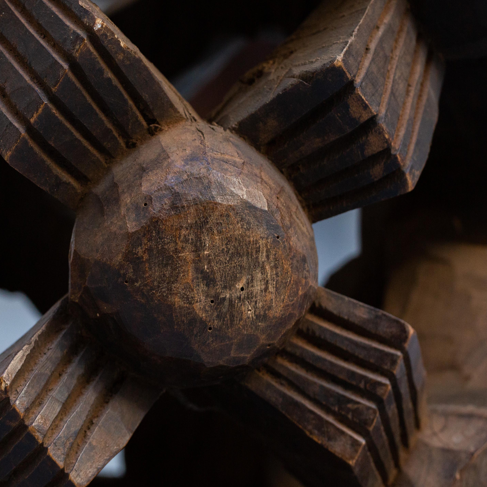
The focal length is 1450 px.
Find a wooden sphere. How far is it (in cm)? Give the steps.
Location: (193, 257)
Edge pixels: (174, 385), (210, 125)
Size in the image = √((210 − 174)² + (385 − 125)²) = 262 px
Real size ≈ 8.0 cm
Depth = focal length × real size ÷ size in the image = 1450 × 8.0 ÷ 262 = 44.3 cm
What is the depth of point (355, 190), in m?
0.469
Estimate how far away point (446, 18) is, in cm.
49.2
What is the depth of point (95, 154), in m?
0.451
